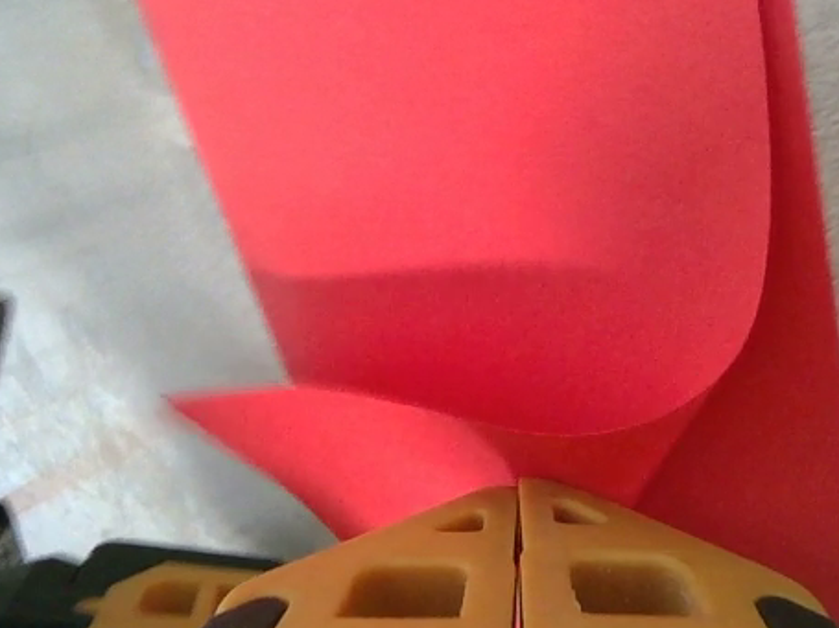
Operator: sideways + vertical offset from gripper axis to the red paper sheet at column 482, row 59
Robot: left by 0.5 centimetres, up by 5.5 centimetres
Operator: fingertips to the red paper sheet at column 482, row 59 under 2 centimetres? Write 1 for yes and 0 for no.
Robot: 0
